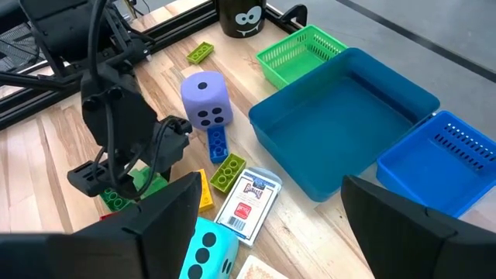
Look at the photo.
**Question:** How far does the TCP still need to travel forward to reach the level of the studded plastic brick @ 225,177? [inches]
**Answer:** About 10.4 in

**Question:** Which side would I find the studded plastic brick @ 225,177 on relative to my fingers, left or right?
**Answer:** Left

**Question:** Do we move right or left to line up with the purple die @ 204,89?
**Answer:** Left

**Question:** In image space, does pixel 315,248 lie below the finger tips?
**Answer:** Yes

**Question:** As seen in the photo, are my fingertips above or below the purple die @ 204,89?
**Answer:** Below

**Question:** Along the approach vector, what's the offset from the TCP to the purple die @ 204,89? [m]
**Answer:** About 0.339 m

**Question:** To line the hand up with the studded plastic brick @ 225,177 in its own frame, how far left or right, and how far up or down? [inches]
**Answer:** Left by 1.9 in, down by 5.7 in

